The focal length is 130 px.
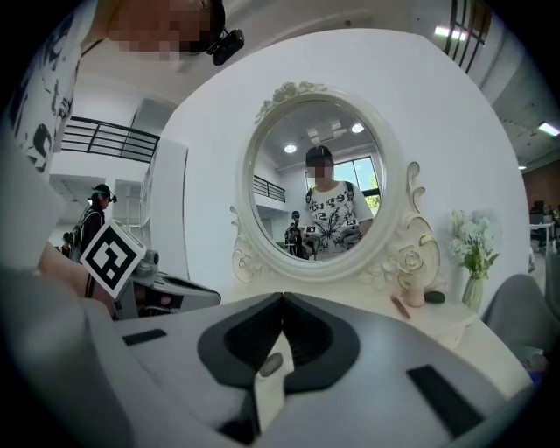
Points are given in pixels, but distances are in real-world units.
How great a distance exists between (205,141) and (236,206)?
61.4 centimetres

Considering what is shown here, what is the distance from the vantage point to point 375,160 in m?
0.286

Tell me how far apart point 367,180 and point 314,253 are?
0.824 feet

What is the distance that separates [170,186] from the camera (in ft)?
2.529

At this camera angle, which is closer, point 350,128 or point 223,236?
point 350,128

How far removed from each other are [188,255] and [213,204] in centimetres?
48.2

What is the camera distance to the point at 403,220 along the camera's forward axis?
0.238 m

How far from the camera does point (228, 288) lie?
52.7 cm

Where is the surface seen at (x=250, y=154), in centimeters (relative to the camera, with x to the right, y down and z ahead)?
(-11.9, -27.4, 46.9)

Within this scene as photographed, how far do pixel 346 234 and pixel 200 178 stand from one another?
0.819m

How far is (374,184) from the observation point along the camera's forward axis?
295 millimetres

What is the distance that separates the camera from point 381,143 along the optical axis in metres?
0.249

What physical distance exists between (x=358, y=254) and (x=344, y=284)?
0.301ft

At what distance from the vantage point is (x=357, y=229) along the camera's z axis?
318mm

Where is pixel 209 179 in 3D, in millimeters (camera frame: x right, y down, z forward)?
(-388, -245, 641)

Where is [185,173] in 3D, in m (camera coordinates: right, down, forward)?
(-0.746, -0.399, 0.853)

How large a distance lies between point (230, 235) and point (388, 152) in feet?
1.953

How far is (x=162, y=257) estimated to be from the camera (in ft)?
2.321

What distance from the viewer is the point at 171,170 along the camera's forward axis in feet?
2.533

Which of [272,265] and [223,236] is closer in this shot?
[272,265]

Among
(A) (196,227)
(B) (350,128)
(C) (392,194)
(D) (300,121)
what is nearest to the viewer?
(C) (392,194)

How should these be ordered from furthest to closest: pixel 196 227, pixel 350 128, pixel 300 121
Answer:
pixel 196 227 → pixel 300 121 → pixel 350 128

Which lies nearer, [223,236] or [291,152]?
[291,152]
